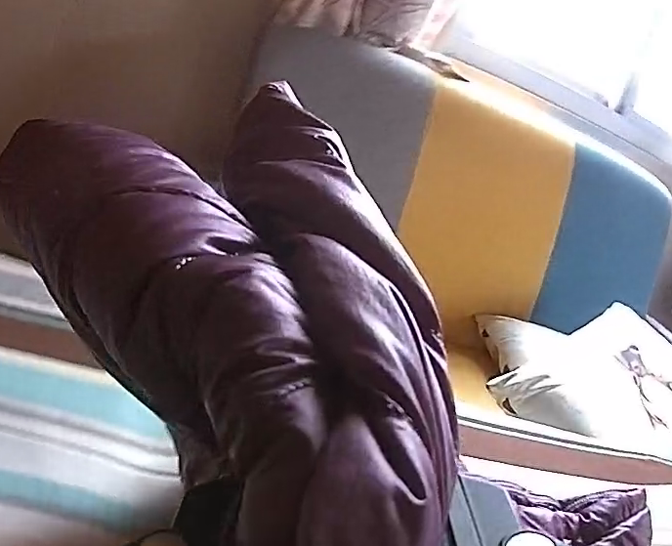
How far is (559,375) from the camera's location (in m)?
0.87

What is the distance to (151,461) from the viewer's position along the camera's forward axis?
34.5 centimetres

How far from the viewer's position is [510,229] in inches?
48.18

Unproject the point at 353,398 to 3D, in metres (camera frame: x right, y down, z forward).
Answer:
(0.003, 0.019, 0.088)

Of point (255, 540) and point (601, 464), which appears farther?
point (601, 464)

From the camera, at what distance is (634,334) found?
1.03 metres

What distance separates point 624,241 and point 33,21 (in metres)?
1.52

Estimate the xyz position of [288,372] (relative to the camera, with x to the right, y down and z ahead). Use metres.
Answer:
(-0.007, 0.015, 0.088)

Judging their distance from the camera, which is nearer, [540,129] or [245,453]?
[245,453]

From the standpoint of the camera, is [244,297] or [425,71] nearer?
[244,297]

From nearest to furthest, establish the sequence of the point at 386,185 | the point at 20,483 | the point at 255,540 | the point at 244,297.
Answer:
the point at 255,540 → the point at 244,297 → the point at 20,483 → the point at 386,185

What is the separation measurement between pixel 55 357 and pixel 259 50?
0.85 meters

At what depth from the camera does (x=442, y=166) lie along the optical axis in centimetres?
116.9

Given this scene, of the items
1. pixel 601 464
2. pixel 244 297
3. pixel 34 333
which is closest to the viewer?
pixel 244 297

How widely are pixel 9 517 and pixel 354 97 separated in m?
1.00

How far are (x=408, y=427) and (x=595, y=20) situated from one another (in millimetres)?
1692

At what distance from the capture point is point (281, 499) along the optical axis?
3.02 inches

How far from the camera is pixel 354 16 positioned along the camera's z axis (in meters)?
1.22

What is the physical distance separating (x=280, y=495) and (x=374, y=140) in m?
1.10

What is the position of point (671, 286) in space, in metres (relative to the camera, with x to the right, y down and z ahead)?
(1.039, 0.037, 1.657)

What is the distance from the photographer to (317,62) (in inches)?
43.70

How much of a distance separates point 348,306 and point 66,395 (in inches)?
13.26

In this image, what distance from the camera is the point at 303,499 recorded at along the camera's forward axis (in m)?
0.08
